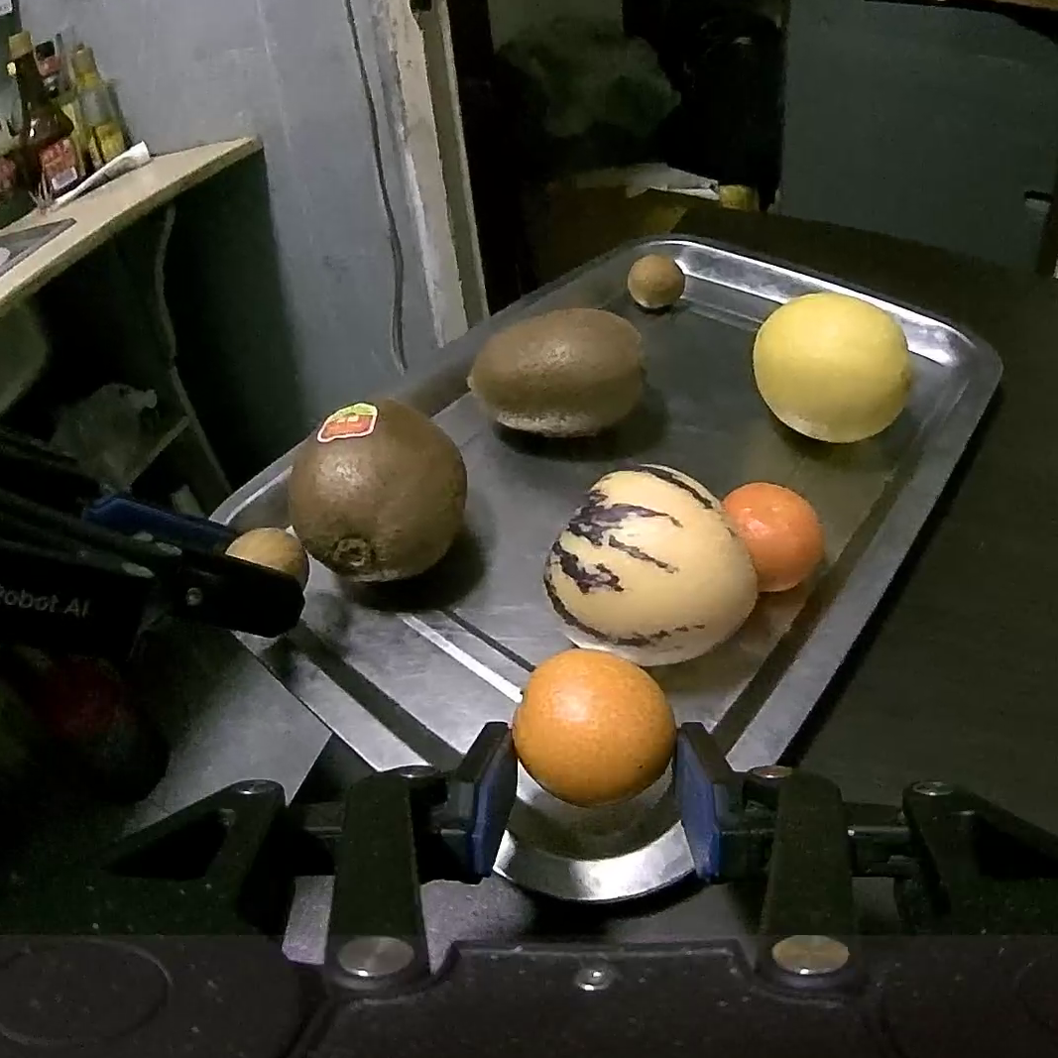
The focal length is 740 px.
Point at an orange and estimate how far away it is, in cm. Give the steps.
Pixel: (595, 726)
Endpoints: (523, 700), (668, 764)
Size in pixels = √((668 − 523)² + (764 − 700)²) = 158 px
Actual size ≈ 3.1 cm
Depth = focal length × actual size ÷ size in pixels = 740 × 3.1 ÷ 158 = 14.5 cm
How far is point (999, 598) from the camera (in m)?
0.219
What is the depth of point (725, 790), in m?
0.112
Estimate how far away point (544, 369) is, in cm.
25.3
